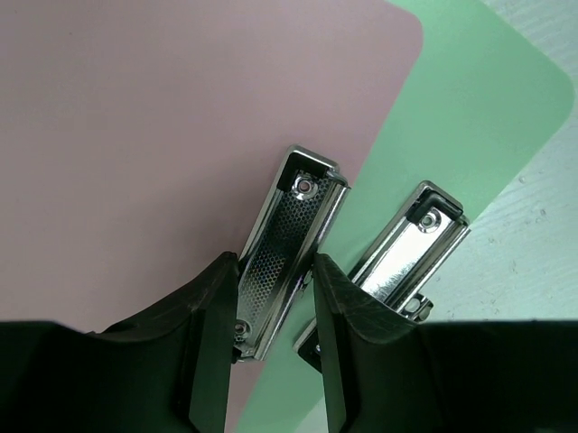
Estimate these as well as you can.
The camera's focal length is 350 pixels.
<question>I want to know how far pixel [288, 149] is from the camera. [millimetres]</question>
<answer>Maybe 138 millimetres.</answer>
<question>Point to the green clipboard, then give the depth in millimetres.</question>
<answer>[470, 117], 135 millimetres</answer>
